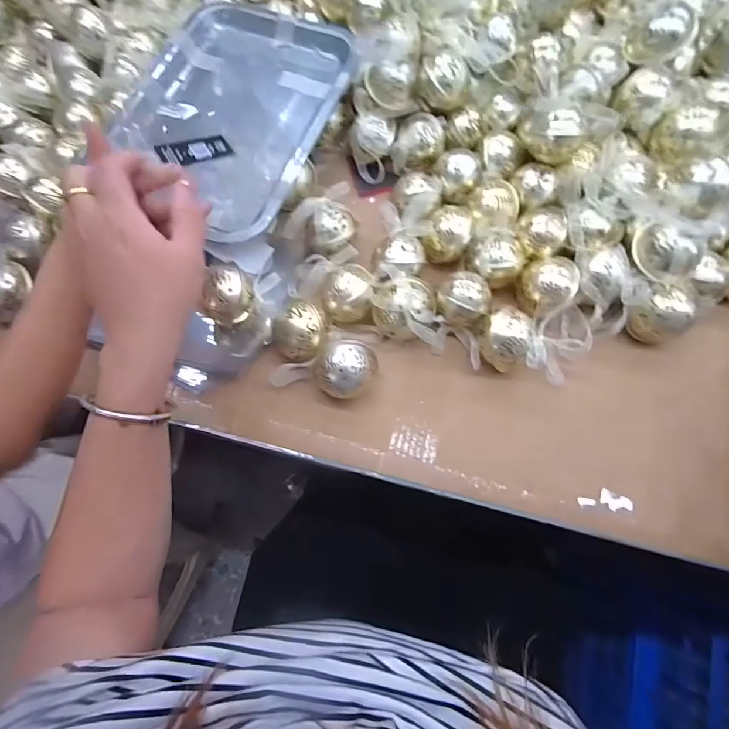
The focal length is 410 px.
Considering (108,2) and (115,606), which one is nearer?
(115,606)

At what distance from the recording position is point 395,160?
476 mm

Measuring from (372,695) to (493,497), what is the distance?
0.651ft

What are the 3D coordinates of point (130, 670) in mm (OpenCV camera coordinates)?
(-134, 175, 224)

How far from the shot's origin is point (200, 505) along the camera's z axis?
111.4cm

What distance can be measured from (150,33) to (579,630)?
44.41 inches

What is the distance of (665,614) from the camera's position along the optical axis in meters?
0.620

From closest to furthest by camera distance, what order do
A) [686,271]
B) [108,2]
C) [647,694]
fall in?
1. [686,271]
2. [108,2]
3. [647,694]

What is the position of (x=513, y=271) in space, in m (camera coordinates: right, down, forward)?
(0.146, -0.092, 0.414)

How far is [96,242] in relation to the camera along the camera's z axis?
0.246m

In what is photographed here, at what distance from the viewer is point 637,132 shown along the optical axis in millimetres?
451

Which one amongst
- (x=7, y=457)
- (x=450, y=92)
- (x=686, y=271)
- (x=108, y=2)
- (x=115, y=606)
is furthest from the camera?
(x=108, y=2)

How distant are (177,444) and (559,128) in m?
0.725

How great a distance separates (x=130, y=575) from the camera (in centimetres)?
27.8

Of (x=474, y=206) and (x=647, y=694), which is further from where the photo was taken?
(x=647, y=694)

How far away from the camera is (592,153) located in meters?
0.454

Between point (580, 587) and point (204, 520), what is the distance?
921mm

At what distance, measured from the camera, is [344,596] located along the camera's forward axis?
0.612 m

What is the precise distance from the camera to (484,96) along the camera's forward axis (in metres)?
0.497

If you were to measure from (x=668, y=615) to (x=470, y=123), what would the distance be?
733mm

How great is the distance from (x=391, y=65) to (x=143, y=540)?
50.5 cm

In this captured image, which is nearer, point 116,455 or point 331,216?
point 116,455

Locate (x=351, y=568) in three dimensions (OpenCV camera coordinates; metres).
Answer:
(-0.022, 0.316, 0.628)
